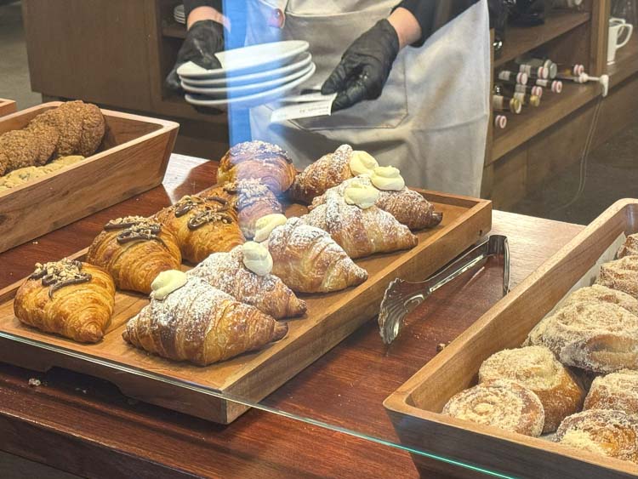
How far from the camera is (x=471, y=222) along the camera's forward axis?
95cm

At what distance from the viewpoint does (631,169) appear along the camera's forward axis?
32.5 inches

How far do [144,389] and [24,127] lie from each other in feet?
2.26

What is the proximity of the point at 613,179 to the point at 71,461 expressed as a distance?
0.55 m

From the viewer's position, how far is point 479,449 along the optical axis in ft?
1.76

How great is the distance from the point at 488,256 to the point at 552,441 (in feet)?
1.09

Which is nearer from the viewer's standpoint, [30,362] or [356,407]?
[356,407]

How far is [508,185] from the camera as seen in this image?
98cm

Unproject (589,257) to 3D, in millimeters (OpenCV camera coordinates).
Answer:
(239, 16, 776)

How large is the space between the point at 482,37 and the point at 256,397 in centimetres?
47

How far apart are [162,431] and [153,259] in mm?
203

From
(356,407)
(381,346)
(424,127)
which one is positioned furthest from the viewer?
(424,127)

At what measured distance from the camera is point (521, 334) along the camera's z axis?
69 centimetres

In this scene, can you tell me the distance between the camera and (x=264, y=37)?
0.94 metres

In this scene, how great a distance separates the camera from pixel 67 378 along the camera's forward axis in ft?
2.57

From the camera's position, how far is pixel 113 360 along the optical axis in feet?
2.35

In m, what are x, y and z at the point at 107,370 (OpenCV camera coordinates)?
(-0.18, 0.11, 0.74)

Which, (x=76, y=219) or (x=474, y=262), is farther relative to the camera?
(x=76, y=219)

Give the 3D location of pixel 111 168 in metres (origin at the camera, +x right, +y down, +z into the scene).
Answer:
(-0.27, -0.09, 1.16)

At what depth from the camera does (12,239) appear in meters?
1.04

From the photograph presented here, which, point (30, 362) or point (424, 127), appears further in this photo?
point (424, 127)

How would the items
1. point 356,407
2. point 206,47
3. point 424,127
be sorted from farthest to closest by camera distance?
1. point 424,127
2. point 206,47
3. point 356,407

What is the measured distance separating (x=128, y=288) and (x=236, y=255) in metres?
0.13
